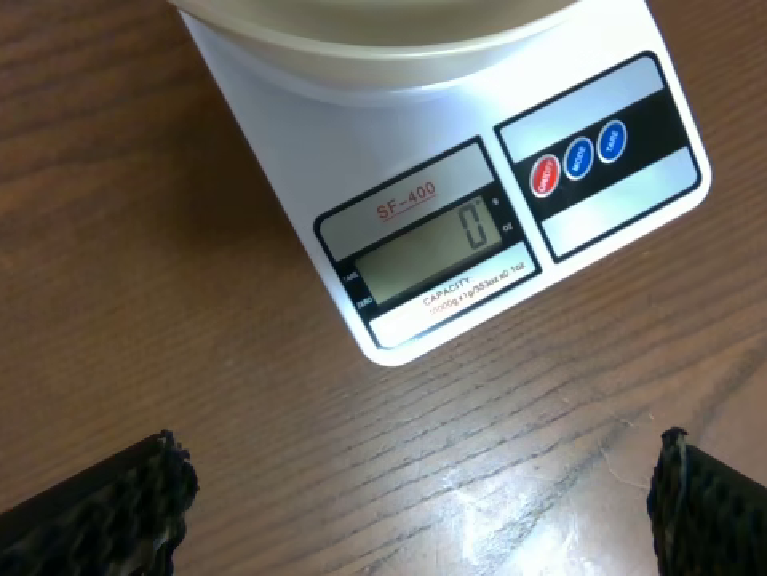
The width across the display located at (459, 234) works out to 1.8 cm.
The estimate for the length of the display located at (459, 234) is 5.2 cm.
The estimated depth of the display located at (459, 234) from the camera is 19.1 cm.
